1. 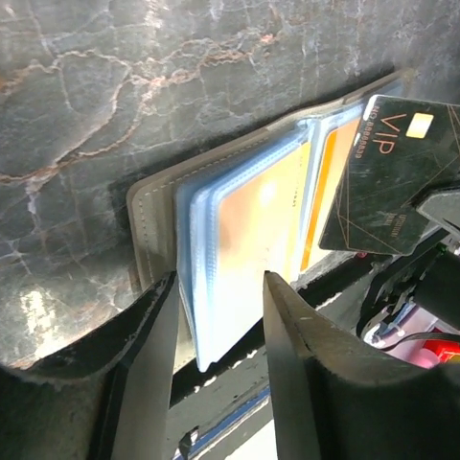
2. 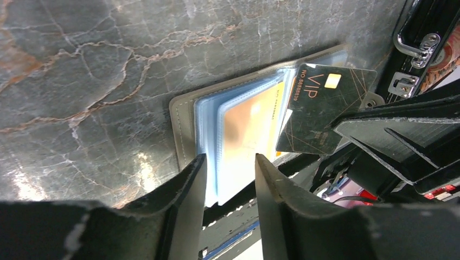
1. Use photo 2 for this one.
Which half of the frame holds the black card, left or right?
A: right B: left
A
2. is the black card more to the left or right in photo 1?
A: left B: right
B
